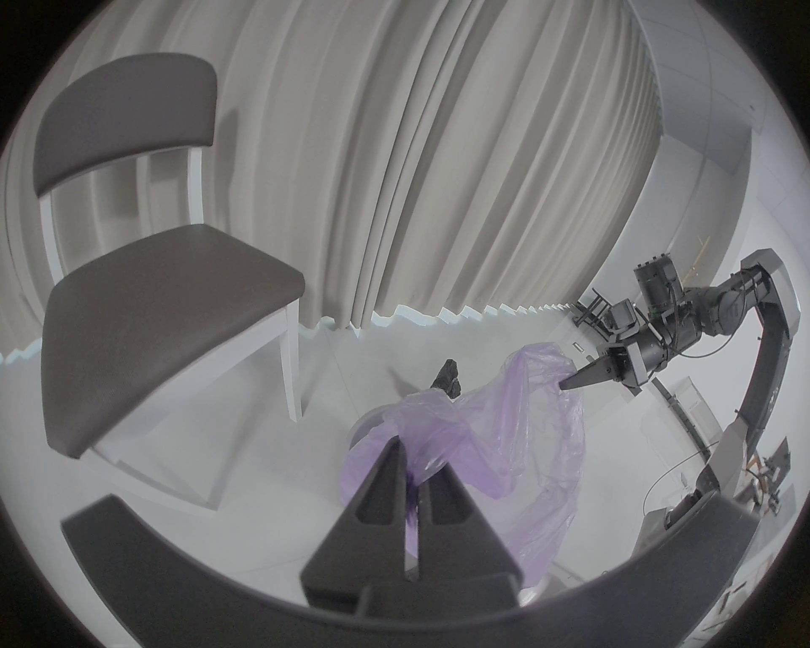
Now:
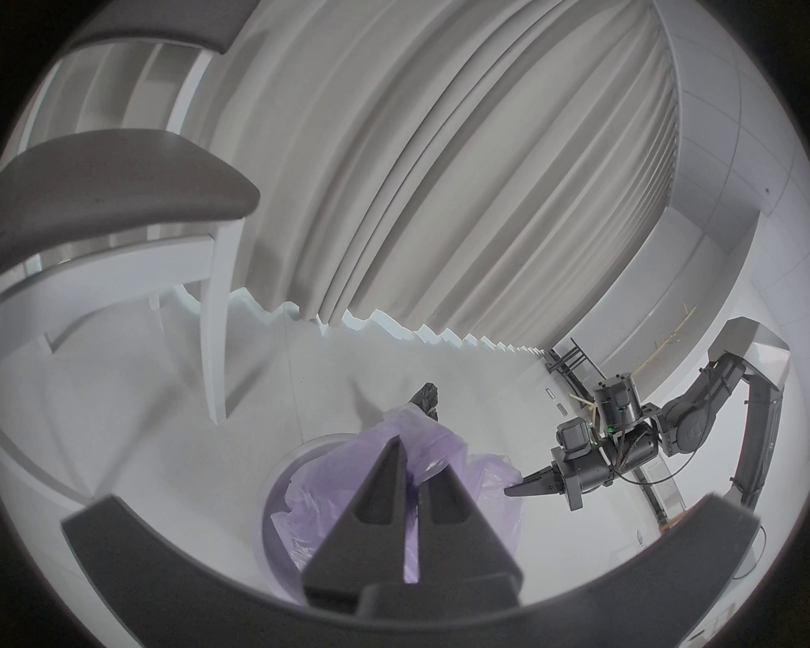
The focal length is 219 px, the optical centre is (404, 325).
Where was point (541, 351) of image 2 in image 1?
[565, 305]
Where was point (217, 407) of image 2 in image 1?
[296, 409]
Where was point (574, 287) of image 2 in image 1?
[583, 238]
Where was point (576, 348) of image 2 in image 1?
[599, 298]
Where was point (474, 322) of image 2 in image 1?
[489, 294]
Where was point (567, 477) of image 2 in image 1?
moved
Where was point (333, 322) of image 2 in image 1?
[364, 324]
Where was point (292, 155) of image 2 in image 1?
[297, 205]
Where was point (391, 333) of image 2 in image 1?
[415, 321]
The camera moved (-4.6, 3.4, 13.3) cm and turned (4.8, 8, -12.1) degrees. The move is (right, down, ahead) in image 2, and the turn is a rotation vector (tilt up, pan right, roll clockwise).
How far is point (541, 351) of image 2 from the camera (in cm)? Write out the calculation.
In image 1: (565, 305)
Lens distortion: too large to triangulate
Estimated depth ≈ 242.2 cm
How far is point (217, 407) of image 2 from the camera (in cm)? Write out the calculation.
In image 1: (296, 409)
Lens distortion: too large to triangulate
Estimated depth ≈ 30.3 cm
